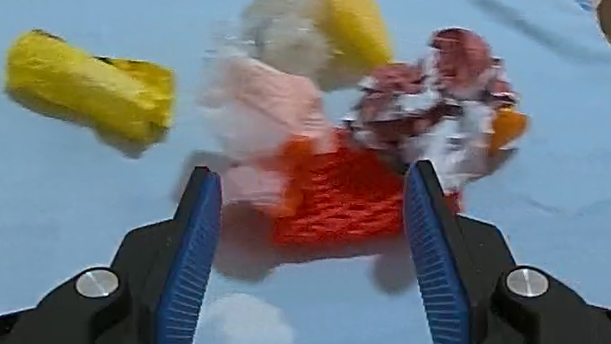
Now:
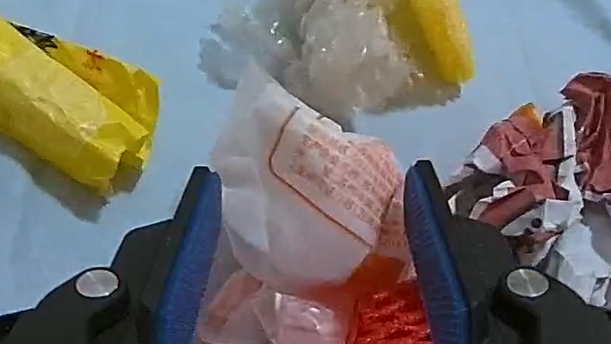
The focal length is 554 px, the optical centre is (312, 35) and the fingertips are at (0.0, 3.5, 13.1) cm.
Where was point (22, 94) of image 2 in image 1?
[91, 81]
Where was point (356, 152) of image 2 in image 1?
[286, 80]
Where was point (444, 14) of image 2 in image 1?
[356, 16]
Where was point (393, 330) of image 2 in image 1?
[326, 200]
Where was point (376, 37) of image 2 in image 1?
[306, 33]
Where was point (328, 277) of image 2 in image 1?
[270, 149]
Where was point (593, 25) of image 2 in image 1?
[511, 25]
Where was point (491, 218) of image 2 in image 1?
[373, 112]
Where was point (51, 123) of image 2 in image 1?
[110, 95]
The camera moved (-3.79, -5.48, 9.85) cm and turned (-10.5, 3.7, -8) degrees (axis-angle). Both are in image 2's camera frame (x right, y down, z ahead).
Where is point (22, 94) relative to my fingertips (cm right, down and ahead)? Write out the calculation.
Same point in image 1: (91, 81)
Lens distortion: noticeable, but triangulation still works here
Without the rotation = (91, 81) rotated by (10.5, -3.7, 8) degrees = (49, -56)
Shift in y = -56 - 94 = -150 px
Pixels from centre = -56 - 35 = -91 px
Depth = (focal length * move down - pixels from centre * move ahead) / shift = (554 * (-5.48) - (-91) * 9.85) / (-150) = (-3035.92 - (-896.35)) / (-150) = -2139.57 / (-150) = 14.3 cm
Right of the camera ≈ -8.3 cm
Down from the camera ≈ 1.7 cm
Offset = (right, down, depth) - fingertips = (-8.3, 1.7, 14.3) - (0.0, 3.5, 13.1) = (-8.3, -1.8, 1.2) cm
Would the fingertips close on that exact spot? no
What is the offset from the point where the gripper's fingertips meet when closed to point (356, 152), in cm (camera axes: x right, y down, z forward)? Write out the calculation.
Same point in image 1: (286, 80)
Lens distortion: small
Without the rotation = (286, 80) rotated by (10.5, -3.7, 8) degrees = (251, -28)
Shift in y = -28 - 152 = -180 px
Pixels from centre = -28 - 35 = -63 px
Depth = (focal length * move down - pixels from centre * move ahead) / shift = (554 * (-5.48) - (-63) * 9.85) / (-180) = (-3035.92 - (-620.55)) / (-180) = -2415.37 / (-180) = 13.4 cm
Right of the camera = (x - centre x) * depth / focal length = (356 - 312) * 13.4 / 554 = 1.1 cm
Down from the camera = (y - centre y) * depth / focal length = (152 - 35) * 13.4 / 554 = 2.8 cm
Offset = (right, down, depth) - fingertips = (1.1, 2.8, 13.4) - (0.0, 3.5, 13.1) = (1.1, -0.7, 0.3) cm
Would the fingertips close on that exact spot? yes
